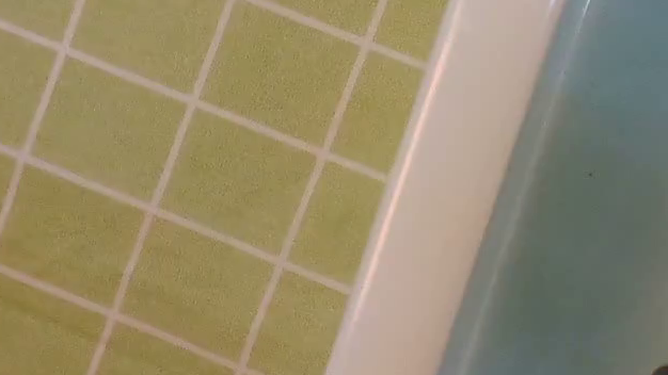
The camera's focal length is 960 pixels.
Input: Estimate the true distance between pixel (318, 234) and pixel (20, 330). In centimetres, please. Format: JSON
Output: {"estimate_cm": 10.9}
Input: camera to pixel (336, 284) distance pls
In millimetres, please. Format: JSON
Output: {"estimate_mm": 320}
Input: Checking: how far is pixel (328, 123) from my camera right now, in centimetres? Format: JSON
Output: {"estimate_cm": 32.0}
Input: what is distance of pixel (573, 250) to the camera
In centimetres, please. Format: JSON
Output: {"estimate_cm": 30.7}
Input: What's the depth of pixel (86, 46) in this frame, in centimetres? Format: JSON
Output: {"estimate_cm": 33.3}
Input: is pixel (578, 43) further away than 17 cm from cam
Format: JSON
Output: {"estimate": true}
